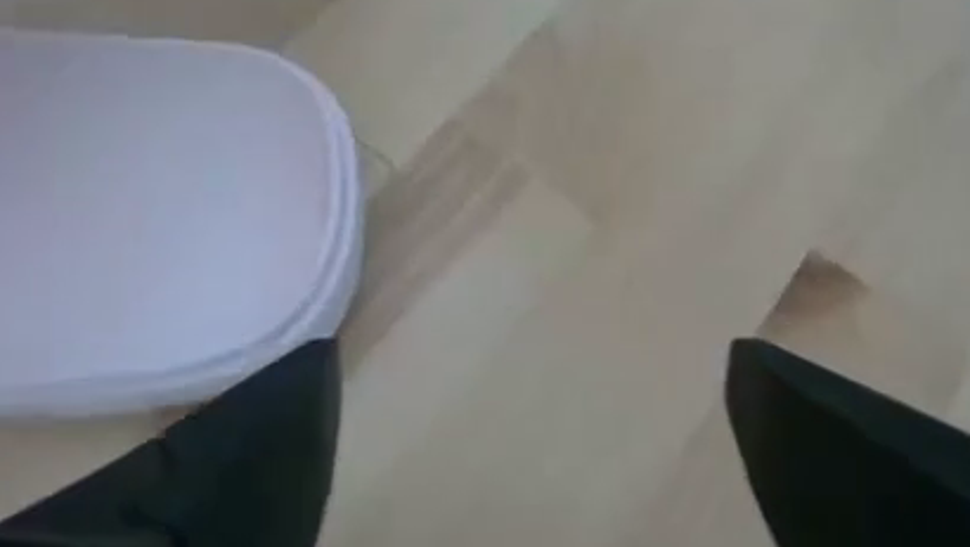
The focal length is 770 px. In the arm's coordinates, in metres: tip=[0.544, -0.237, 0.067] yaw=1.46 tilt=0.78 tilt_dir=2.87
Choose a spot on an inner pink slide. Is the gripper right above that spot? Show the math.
Inner pink slide: at (39, 216)
Spot straight below the gripper: (470, 455)
Error right in the picture: about -0.093 m
Error up in the picture: about 0.041 m
Picture right, in the arm's axes = (cos(yaw), sin(yaw)) = (cos(1.46), sin(1.46)) = (0.111, 0.994)
Picture up, in the arm's axes = (-sin(yaw), cos(yaw)) = (-0.994, 0.111)
Move = error right * picture right + error up * picture up = -0.093 * (0.111, 0.994) + 0.041 * (-0.994, 0.111) = (-0.051, -0.088) m
New position = tip + move = (0.544, -0.237) + (-0.051, -0.088) = (0.493, -0.325) m
Distance to move = sqrt((-0.051)^2 + (-0.088)^2) = 0.102 m
Lined up (within 0.02 m)? 0.102 >= 0.02, so no
